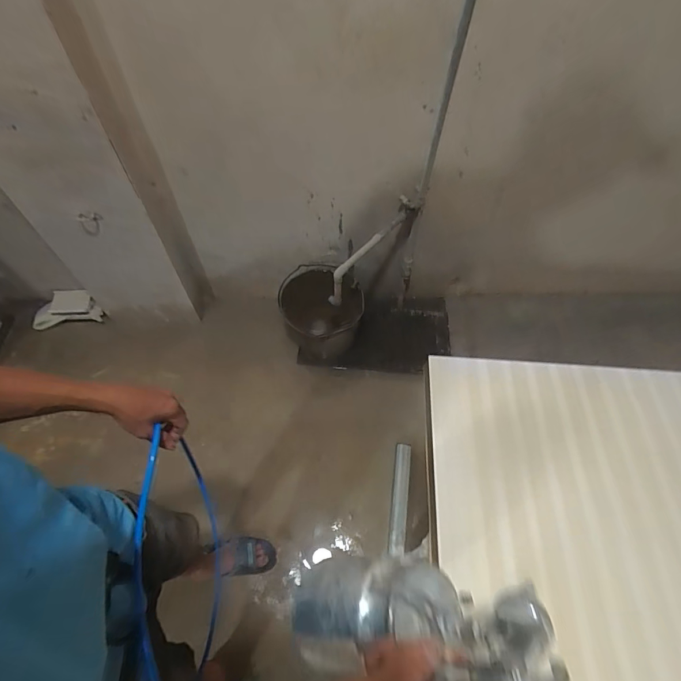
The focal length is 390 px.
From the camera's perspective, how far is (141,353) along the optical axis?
6.040ft

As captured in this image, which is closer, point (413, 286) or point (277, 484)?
point (277, 484)

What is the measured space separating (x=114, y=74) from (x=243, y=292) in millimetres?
877

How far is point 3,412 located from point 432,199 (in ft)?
4.363

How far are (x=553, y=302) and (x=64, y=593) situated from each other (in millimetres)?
2015

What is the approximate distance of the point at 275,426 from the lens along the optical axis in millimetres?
1520

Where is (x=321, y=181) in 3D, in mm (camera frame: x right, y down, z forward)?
(-62, -522, 1278)

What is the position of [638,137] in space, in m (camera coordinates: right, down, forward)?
(1.083, -0.737, 1.415)

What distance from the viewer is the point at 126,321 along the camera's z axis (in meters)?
1.811

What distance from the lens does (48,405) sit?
463 mm

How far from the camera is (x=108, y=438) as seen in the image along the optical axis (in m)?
1.452

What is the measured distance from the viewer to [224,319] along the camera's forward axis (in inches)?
69.64

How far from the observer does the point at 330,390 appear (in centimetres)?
156.5

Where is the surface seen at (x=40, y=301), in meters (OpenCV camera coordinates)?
(-1.417, -0.184, 1.837)

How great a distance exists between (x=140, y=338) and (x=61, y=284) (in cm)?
37.9

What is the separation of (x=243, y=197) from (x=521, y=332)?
1430 mm

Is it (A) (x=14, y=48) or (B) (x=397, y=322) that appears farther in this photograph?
(B) (x=397, y=322)

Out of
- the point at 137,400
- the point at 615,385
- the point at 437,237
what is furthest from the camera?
the point at 437,237

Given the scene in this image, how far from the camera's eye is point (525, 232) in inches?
63.83

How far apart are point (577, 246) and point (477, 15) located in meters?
1.098

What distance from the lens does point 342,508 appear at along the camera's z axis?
4.155 ft

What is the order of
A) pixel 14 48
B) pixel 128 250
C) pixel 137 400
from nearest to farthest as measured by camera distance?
pixel 137 400
pixel 14 48
pixel 128 250

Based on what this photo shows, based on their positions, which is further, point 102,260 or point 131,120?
point 102,260
